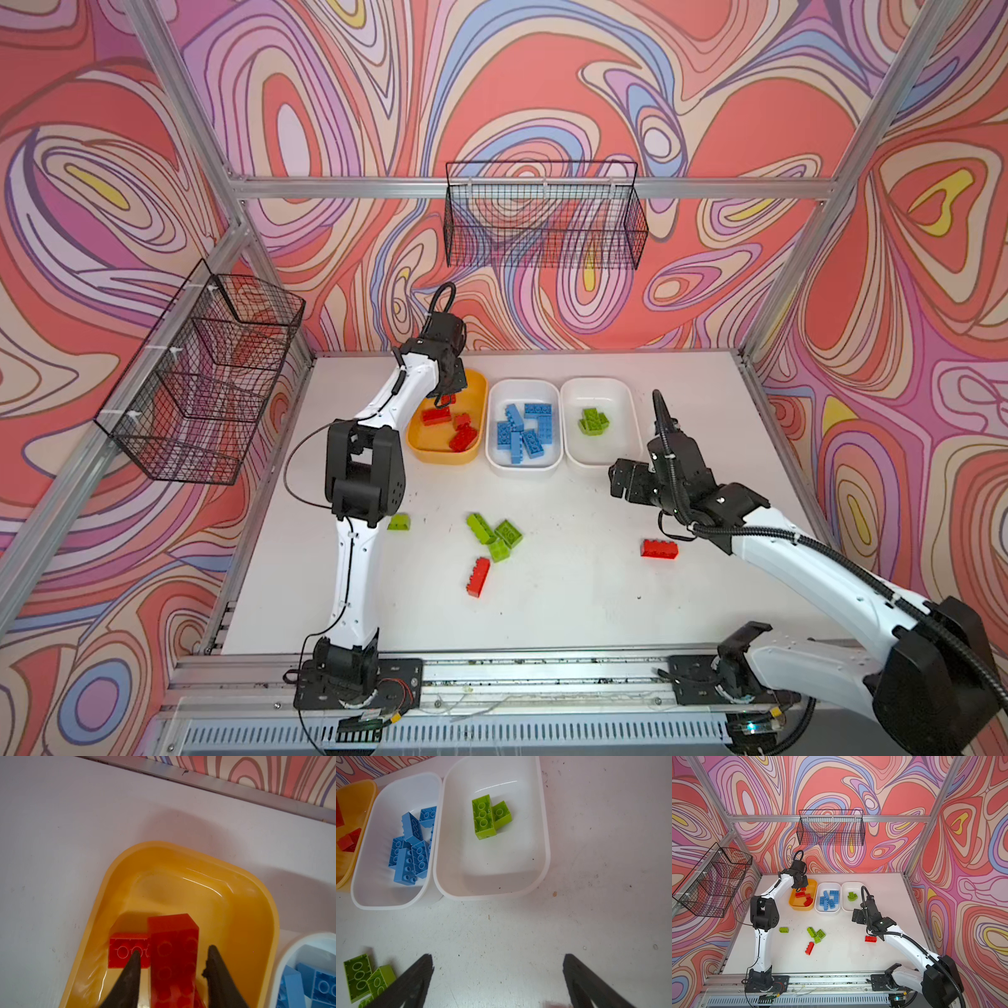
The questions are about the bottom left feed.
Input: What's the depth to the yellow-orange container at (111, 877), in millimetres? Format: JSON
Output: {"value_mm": 124}
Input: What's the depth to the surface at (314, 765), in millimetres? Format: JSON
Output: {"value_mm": 185}
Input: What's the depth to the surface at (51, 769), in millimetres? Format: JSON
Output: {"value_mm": 190}
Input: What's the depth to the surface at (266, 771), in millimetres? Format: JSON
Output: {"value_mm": 203}
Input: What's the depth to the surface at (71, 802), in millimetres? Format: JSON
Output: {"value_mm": 189}
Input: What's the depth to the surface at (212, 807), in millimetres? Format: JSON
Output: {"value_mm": 208}
